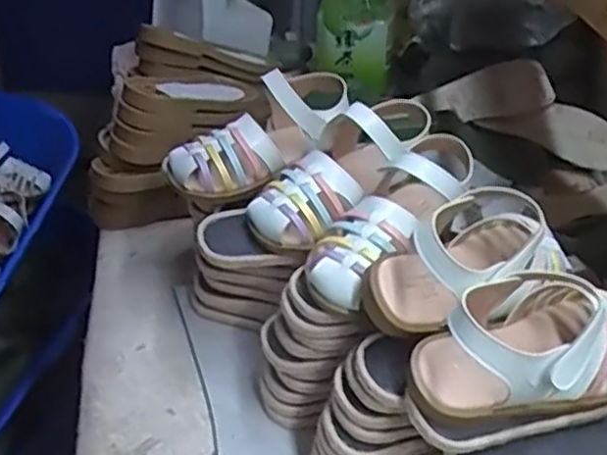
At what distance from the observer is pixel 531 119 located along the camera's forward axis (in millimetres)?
821

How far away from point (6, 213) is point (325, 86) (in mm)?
596

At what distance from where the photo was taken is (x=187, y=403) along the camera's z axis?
533mm

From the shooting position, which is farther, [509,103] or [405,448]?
[509,103]

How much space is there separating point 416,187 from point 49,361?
67.8 cm

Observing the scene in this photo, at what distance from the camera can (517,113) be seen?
2.689 feet

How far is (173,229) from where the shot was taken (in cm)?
68.2

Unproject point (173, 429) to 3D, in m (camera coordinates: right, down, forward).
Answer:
(-0.097, 0.150, 0.517)

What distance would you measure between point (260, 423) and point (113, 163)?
27.2 centimetres

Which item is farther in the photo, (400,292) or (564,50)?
(564,50)

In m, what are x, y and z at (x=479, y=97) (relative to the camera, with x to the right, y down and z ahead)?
(0.203, -0.150, 0.808)

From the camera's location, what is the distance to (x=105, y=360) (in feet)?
1.837

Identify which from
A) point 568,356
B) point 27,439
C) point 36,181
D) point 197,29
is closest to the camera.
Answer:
point 568,356

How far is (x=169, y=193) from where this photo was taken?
26.26 inches

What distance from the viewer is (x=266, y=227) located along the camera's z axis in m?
0.486

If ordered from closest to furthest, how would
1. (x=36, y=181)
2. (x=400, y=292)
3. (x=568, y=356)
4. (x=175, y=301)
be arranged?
(x=568, y=356) → (x=400, y=292) → (x=175, y=301) → (x=36, y=181)

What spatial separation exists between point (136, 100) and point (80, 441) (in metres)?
0.290

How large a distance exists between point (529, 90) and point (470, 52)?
0.096 metres

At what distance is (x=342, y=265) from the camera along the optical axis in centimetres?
44.0

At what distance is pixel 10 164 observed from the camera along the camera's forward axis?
1068 mm

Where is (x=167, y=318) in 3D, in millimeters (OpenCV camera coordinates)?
(-117, 78, 597)

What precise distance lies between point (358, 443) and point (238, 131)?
239 millimetres

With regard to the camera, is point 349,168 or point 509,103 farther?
point 509,103
